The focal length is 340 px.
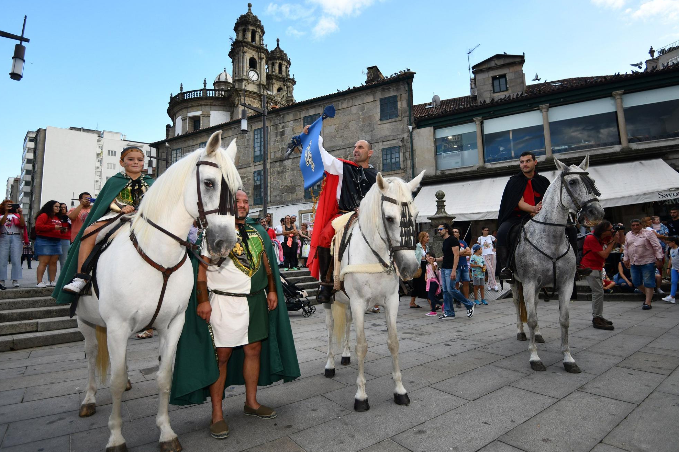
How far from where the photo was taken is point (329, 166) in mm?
4168

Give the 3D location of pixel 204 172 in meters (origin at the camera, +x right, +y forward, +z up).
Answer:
(-0.97, 2.48, 0.39)

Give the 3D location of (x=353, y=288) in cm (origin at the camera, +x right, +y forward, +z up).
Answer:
(15, 353, -64)

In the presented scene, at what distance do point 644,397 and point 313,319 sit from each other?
611 cm

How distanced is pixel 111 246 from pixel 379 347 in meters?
4.02

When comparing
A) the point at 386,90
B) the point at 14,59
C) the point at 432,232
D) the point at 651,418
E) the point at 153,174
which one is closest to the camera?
the point at 651,418

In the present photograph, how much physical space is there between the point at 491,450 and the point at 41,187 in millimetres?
78069

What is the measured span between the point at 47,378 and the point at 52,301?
11.5 feet

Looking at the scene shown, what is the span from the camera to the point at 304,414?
10.3 feet

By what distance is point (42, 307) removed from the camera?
6.84 meters

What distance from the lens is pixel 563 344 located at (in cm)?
426

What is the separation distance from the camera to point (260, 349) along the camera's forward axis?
318cm

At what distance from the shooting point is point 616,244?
37.1 ft

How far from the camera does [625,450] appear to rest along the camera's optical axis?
2421 mm

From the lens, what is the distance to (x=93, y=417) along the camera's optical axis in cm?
321

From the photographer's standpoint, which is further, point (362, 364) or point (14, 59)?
point (14, 59)

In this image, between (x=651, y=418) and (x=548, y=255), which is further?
(x=548, y=255)

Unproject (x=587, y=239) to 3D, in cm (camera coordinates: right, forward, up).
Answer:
(486, 676, -26)

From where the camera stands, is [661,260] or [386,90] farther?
[386,90]

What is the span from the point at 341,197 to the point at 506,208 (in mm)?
2714

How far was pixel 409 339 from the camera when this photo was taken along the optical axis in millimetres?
5867

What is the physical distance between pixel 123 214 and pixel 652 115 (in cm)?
2058

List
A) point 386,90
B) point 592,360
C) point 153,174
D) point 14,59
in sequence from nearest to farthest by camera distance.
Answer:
point 592,360 < point 14,59 < point 386,90 < point 153,174
